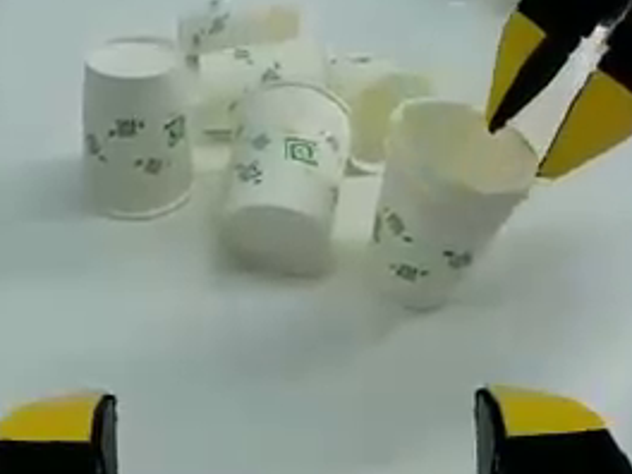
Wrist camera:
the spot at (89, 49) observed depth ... 41.0 cm
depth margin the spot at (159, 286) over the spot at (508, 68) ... 5.4 cm
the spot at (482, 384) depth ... 23.5 cm
